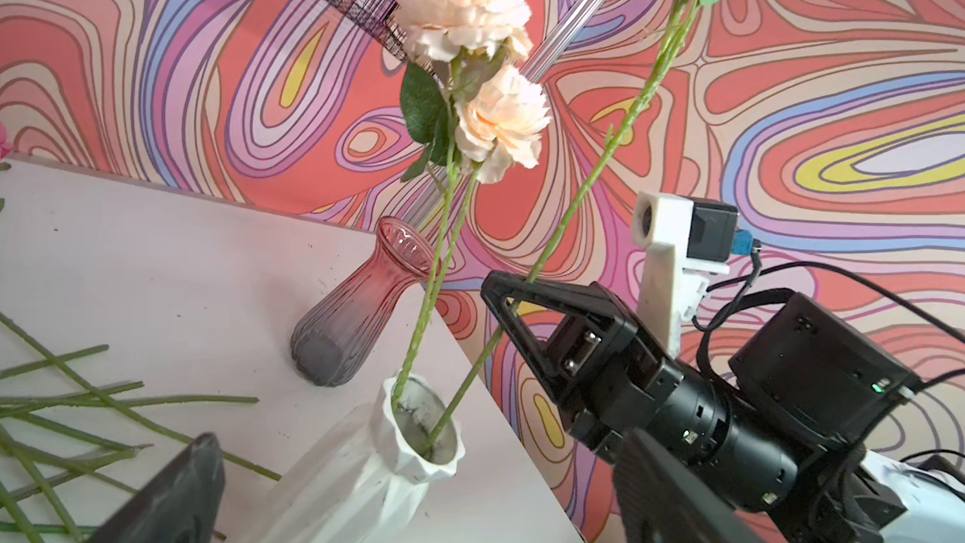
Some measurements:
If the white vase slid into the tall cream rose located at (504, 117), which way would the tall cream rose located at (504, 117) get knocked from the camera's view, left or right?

right

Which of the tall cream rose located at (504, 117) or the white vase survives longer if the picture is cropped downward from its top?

the white vase

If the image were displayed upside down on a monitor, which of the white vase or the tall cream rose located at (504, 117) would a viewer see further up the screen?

the white vase

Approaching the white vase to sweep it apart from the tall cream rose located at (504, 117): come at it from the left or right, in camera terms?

right

